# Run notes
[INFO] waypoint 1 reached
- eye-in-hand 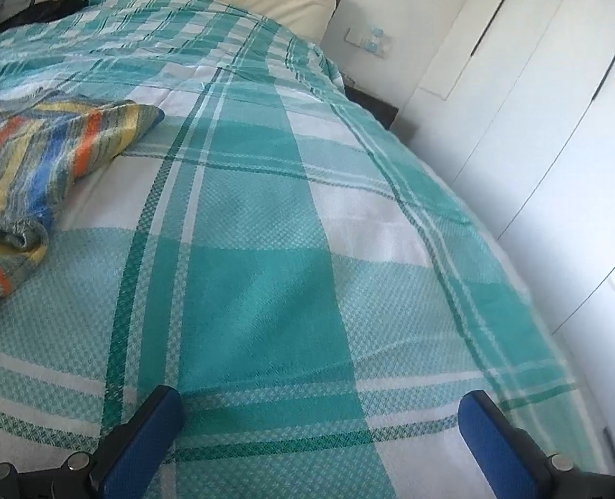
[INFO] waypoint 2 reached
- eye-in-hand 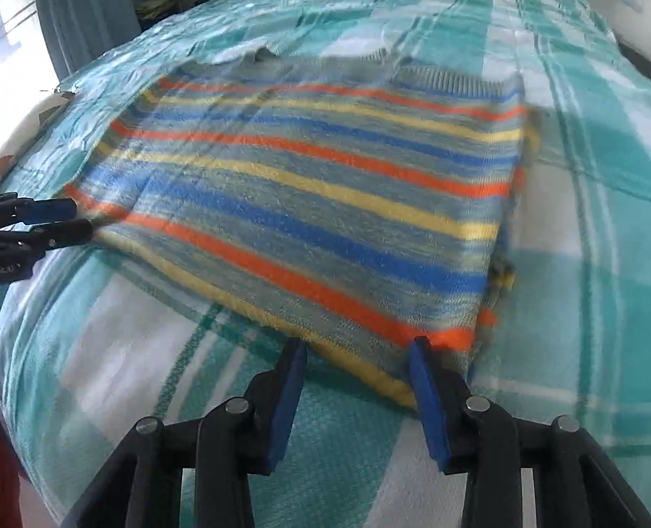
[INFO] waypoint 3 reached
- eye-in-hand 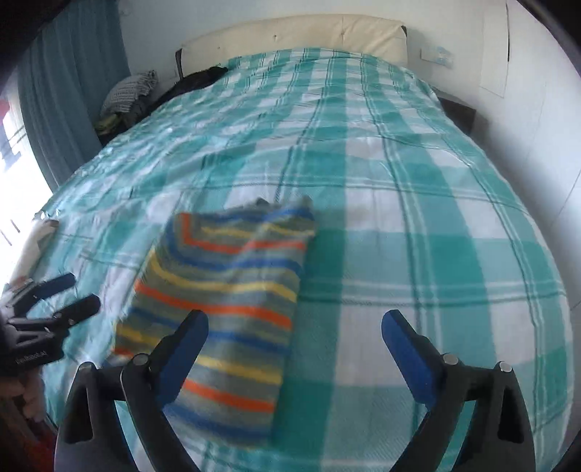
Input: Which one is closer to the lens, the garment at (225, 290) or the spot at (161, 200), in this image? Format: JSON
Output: {"result": "garment at (225, 290)"}
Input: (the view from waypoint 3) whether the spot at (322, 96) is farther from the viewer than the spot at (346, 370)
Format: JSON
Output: {"result": true}
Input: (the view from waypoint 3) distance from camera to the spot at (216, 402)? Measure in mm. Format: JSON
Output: {"result_mm": 142}
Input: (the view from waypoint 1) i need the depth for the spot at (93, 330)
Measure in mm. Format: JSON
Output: {"result_mm": 94}
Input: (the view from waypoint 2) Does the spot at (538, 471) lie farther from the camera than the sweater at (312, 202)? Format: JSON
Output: {"result": false}
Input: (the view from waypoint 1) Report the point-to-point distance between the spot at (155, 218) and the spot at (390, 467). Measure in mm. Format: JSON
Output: {"result_mm": 149}
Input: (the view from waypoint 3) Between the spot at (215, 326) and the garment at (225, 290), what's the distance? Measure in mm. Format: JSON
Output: {"result_mm": 38}
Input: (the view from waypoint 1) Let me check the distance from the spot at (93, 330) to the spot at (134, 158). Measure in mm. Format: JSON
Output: {"result_mm": 133}
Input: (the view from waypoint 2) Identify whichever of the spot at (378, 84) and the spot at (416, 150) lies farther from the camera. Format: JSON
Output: {"result": "spot at (378, 84)"}
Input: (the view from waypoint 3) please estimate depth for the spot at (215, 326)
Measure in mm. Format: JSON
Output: {"result_mm": 185}
